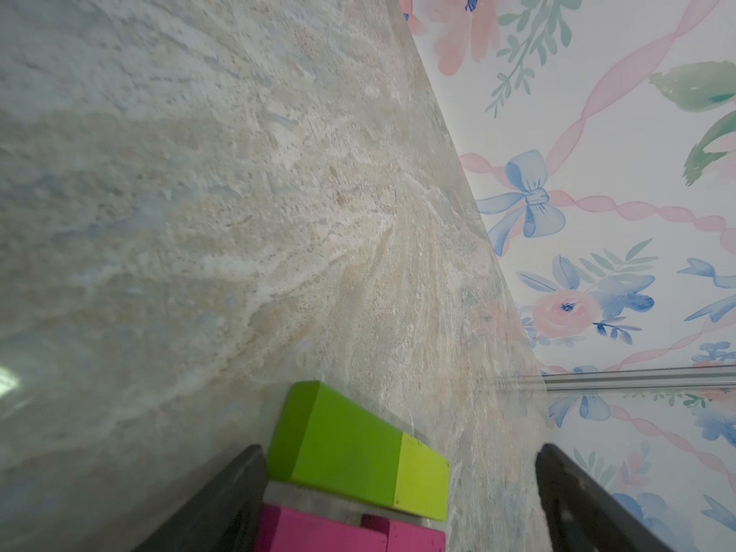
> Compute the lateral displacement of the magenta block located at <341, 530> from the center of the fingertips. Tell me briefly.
For the magenta block located at <341, 530>: 2.1 cm left.
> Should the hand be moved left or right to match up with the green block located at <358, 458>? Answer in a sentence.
I'd say left.
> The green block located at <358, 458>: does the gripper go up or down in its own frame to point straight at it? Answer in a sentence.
In the gripper's frame, pointing straight at the green block located at <358, 458> requires the gripper to move down.
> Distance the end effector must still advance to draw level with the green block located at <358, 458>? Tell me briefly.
The green block located at <358, 458>: 1.4 cm.
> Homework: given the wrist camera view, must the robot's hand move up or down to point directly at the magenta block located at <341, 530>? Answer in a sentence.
The answer is down.
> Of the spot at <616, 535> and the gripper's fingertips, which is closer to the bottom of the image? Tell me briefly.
The spot at <616, 535> is closer to the bottom edge than the gripper's fingertips.
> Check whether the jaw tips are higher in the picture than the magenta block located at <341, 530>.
Yes.
